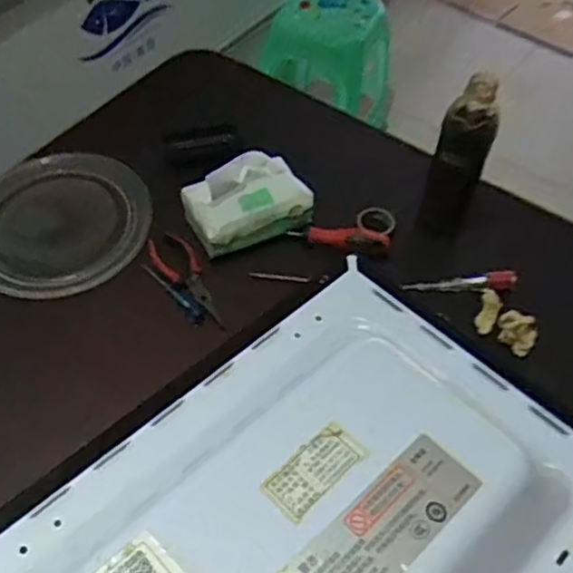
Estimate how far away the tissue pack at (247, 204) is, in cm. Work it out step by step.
Endpoints: (190, 227), (305, 183)
True size ≈ 15.0 cm
Apparent size = √((305 − 190)² + (227 − 183)²) = 123 px
Focal length ≈ 670 px
Depth = focal length × true size / apparent size = 670 × 15.0 / 123 = 81.7 cm
